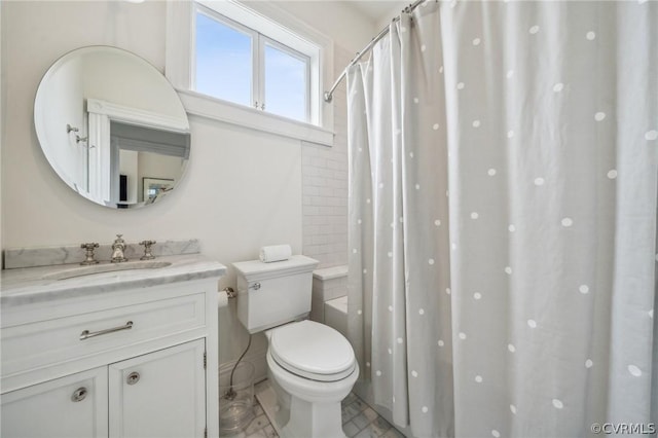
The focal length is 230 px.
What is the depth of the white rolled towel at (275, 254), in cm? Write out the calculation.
Edge pixels: (259, 255), (292, 252)
Physical span ~ 20.5 cm
Span in the image = sqrt((292 - 259)**2 + (255 - 252)**2) = 33 px
Distance from the camera = focal length * physical span / span in the image = 230 * 20.5 / 33 = 142.9 cm
